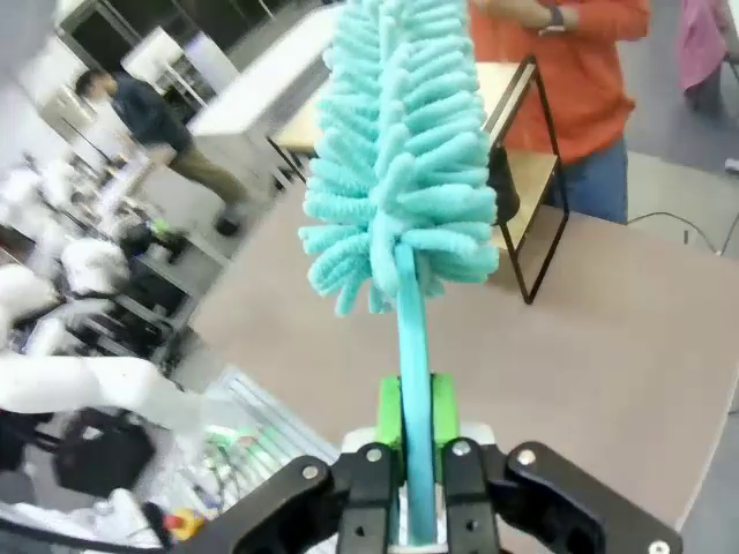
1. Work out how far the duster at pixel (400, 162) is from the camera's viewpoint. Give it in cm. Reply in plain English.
The estimated depth of the duster at pixel (400, 162) from the camera is 13 centimeters.
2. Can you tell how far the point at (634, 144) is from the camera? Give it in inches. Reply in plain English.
Along the camera's viewing axis, the point at (634, 144) is 64 inches out.
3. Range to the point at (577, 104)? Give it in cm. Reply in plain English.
From the lens, the point at (577, 104) is about 65 centimeters away.
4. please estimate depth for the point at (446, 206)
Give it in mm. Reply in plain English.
Seen from the camera, the point at (446, 206) lies at a depth of 133 millimeters.
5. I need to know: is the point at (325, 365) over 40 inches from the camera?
no
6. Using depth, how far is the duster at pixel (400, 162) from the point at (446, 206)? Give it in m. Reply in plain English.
The estimated distance from the point at (446, 206) to the duster at pixel (400, 162) is 0.02 meters.
